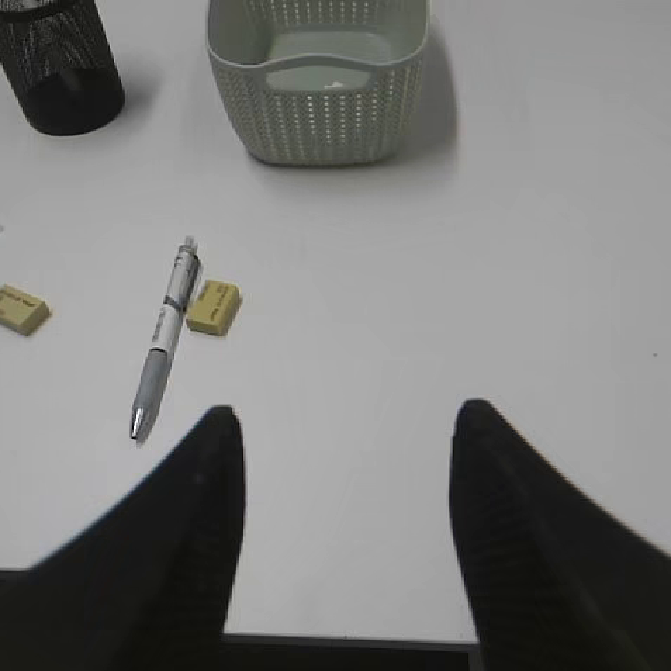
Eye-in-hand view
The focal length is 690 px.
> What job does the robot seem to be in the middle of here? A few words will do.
Possibly tidying up desk items
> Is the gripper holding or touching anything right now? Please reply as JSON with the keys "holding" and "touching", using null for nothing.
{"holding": null, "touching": null}
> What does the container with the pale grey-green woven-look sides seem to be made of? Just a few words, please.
Moulded plastic
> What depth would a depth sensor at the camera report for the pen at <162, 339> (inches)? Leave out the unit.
15.6
